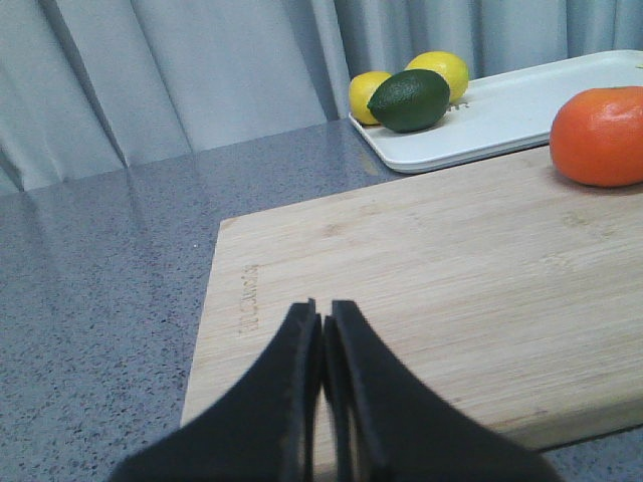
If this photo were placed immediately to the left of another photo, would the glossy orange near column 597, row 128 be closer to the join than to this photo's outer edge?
yes
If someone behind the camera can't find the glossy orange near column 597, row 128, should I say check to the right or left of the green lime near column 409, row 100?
right
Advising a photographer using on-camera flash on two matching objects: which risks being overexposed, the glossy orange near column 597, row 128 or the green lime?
the glossy orange
